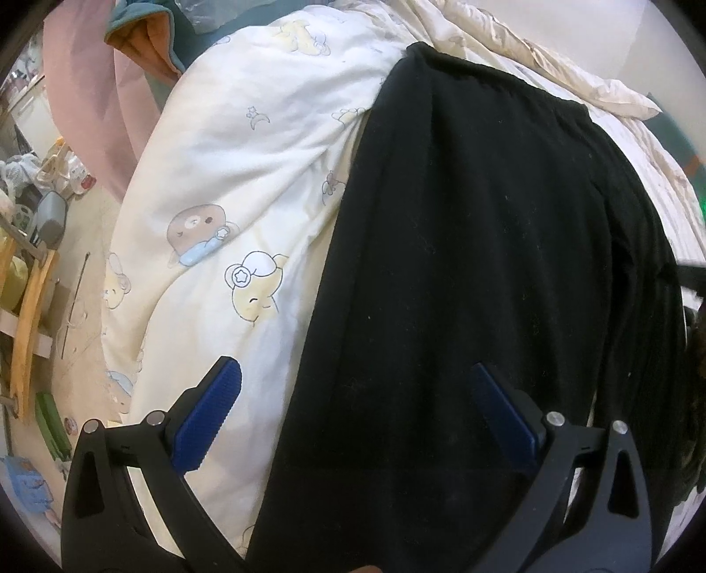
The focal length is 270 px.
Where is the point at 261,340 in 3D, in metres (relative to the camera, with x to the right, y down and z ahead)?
(-0.056, 0.035, 0.156)

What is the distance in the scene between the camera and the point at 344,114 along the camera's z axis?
21.7 centimetres

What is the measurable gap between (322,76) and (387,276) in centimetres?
19.4

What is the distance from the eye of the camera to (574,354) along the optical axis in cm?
15.8

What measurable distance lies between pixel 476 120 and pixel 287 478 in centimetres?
36.7

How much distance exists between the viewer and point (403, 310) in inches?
6.22

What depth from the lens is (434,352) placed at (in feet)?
0.505

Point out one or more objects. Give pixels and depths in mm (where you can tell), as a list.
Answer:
- wooden rack [31, 308]
- pink cover [84, 102]
- teal-and-orange quilt [146, 40]
- cream cartoon-print duvet [246, 185]: 180 mm

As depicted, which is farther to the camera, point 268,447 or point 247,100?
point 247,100

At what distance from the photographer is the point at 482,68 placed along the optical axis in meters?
0.303

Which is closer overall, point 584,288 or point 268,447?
point 268,447

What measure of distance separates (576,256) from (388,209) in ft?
0.601

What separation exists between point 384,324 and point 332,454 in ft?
0.271

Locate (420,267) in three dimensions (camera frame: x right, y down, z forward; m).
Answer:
(0.042, -0.010, 0.170)

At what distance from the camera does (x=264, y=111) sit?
0.171 m

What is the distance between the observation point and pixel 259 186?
184 millimetres

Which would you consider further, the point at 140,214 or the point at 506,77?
the point at 506,77

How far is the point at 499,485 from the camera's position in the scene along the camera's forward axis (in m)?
0.125
